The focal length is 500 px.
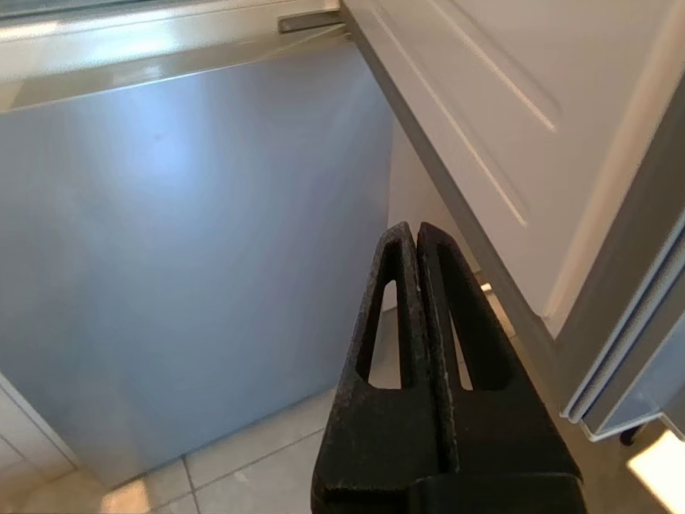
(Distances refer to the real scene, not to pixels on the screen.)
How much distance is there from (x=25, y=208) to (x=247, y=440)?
71.1 centimetres

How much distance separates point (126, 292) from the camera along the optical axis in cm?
72.0

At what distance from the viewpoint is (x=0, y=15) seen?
1.767ft

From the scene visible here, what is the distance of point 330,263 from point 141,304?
30.8cm

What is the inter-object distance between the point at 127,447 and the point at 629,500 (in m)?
0.992

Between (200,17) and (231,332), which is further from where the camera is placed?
(231,332)

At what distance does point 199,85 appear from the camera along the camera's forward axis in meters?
0.584

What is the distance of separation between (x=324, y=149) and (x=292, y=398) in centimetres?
60.6

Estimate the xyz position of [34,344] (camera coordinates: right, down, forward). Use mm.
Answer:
(-417, 119, 705)

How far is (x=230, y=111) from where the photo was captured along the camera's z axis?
620 mm

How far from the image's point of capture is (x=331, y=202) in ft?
2.595

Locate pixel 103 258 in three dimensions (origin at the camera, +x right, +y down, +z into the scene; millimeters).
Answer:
(-308, 2, 669)

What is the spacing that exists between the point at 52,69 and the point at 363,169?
0.418 meters

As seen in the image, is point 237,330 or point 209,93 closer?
point 209,93

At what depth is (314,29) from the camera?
653mm

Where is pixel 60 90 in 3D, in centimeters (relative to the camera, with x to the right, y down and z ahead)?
(-29.8, -17.7, 54.7)

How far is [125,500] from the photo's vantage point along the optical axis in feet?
3.426

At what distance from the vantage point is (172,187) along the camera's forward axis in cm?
65.1

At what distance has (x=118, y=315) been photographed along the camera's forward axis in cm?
74.0

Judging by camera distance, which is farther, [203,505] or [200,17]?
[203,505]

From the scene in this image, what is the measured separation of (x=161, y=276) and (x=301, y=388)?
48.0cm
